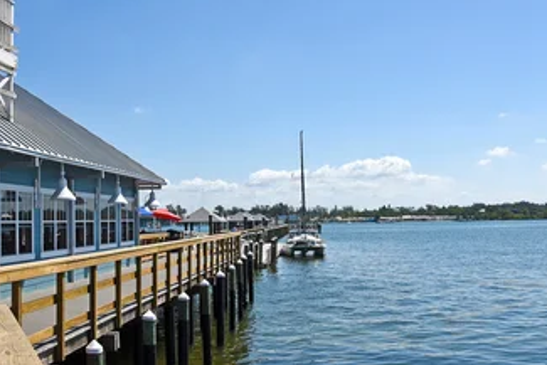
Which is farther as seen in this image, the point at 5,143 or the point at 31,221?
the point at 31,221

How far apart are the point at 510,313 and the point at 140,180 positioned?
12.6m

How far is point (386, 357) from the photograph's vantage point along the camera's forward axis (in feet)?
50.1

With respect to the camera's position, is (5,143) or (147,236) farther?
(147,236)

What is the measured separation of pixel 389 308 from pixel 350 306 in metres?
1.30

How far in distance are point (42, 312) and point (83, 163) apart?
17.2 ft

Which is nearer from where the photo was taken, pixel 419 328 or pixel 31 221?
pixel 31 221

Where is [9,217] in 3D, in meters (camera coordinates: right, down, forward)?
(-5.23, 0.70, 13.32)

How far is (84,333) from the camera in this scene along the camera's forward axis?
30.2ft

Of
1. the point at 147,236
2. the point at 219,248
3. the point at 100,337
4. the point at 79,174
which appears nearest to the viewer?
the point at 100,337

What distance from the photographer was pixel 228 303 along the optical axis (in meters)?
20.3

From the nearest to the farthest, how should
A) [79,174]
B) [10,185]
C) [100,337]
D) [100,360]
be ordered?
[100,360] → [100,337] → [10,185] → [79,174]

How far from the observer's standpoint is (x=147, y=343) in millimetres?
9676

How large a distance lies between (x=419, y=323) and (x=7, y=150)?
13.0m

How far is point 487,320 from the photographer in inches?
836

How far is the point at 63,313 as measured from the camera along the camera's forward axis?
826 cm

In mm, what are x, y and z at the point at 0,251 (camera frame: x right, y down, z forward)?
(-5214, 1318, 12830)

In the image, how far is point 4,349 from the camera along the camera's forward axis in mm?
2769

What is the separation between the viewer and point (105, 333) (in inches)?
394

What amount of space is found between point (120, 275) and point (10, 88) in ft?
20.4

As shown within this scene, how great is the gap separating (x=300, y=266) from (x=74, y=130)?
27.0 m

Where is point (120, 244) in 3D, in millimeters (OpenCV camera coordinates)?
(-4640, 1889, 20679)

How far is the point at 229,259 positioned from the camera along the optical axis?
2235 centimetres
